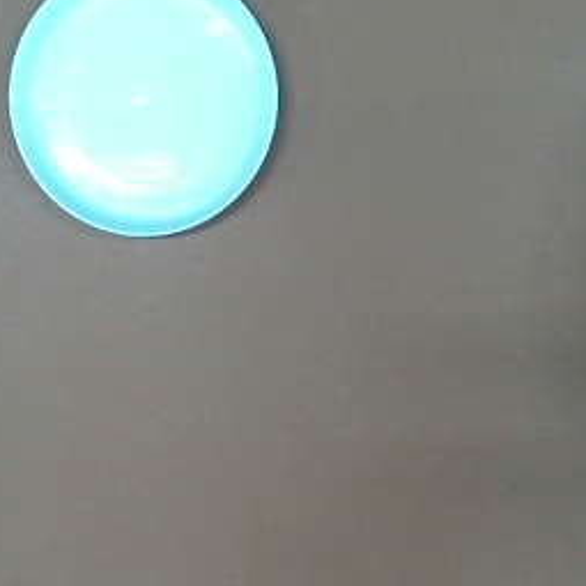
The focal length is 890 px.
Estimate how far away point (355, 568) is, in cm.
67.2
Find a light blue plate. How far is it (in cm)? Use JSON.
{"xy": [141, 67], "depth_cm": 61.5}
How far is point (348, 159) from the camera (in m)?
0.626
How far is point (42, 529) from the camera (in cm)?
67.8
